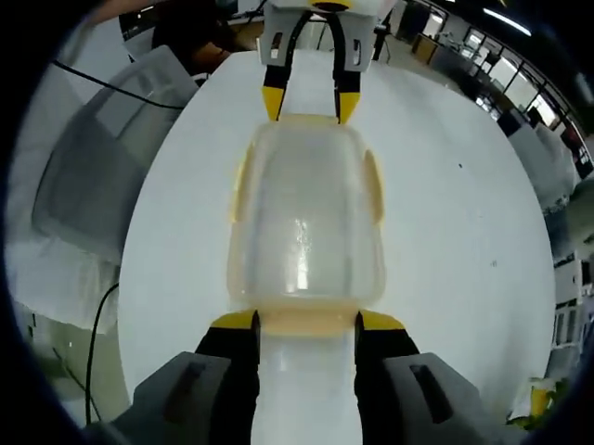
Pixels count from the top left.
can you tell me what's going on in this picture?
a clear plastic container with pale yellowish edges is over a white table, with yellow-tipped black grippers at its near and far ends, in what looks like a big indoor workspace.

How far away does the point seen at (306, 213) sit from the point where this was shot?
0.191 metres.

Find the real distance, not the image one, between the spot at (221, 283) and the point seen at (306, 213).
0.119 metres.

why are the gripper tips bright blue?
they're not blue, they're yellow

